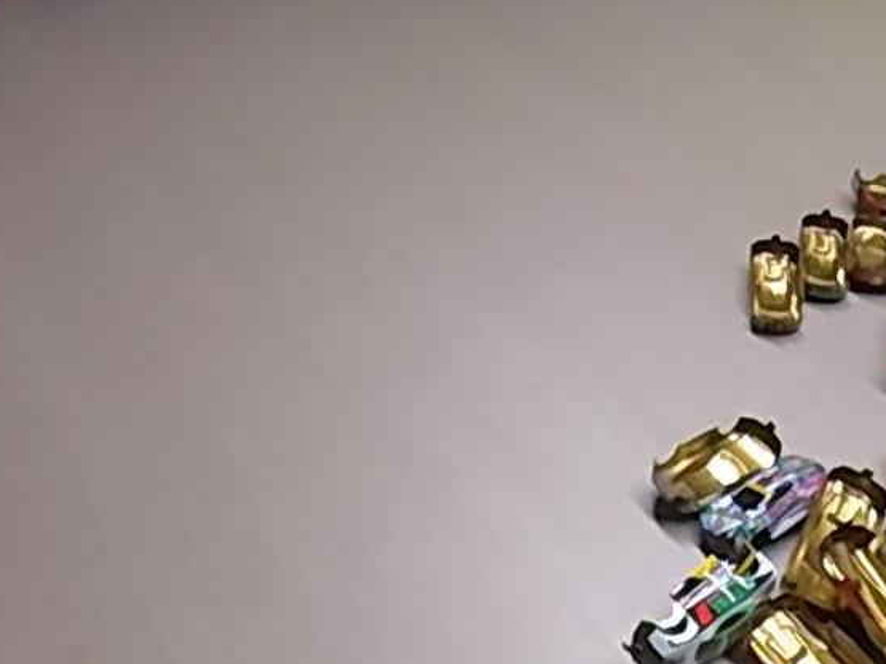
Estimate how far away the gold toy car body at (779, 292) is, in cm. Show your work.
Edge pixels: (775, 235), (775, 337)
Physical span ~ 5.7 cm
Apparent span = 337 - 235 = 102 px
Focal length ~ 1040 px
Depth = focal length * physical span / apparent span = 1040 * 5.7 / 102 = 58.1 cm
